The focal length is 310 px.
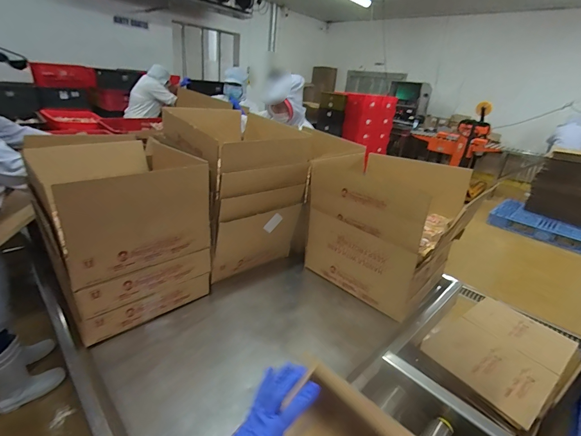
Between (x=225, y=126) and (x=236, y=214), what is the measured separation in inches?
17.96

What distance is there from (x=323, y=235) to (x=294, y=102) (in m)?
0.808

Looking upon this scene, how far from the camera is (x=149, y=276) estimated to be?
0.797 metres

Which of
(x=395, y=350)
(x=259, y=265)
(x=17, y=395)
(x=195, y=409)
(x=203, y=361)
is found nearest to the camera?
(x=195, y=409)

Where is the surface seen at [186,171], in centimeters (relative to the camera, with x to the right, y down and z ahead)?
(-25.6, -11.5, 75.5)

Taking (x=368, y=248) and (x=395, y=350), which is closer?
(x=395, y=350)

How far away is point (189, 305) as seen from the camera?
0.932 meters

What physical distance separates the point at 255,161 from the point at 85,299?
0.537 meters

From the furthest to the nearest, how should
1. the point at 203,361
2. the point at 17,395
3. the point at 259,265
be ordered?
the point at 17,395, the point at 259,265, the point at 203,361

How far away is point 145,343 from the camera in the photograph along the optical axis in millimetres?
825

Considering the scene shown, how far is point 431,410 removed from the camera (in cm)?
65.5

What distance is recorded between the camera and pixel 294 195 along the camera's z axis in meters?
1.048

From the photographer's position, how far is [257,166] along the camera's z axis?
0.890 meters

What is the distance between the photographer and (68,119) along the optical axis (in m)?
2.199

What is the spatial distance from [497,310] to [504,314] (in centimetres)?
3.5

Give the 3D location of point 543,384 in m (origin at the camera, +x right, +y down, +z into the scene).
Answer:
(1.022, 0.673, 1.240)

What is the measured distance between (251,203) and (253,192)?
0.124ft

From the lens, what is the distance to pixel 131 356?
0.799m

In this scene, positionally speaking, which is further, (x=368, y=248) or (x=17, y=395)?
(x=17, y=395)

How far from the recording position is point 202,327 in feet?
2.930

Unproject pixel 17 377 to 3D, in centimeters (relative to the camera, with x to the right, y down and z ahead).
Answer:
(-134.5, 78.4, 151.2)

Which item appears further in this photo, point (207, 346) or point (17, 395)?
point (17, 395)

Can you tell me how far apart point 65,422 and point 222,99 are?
6.677 ft
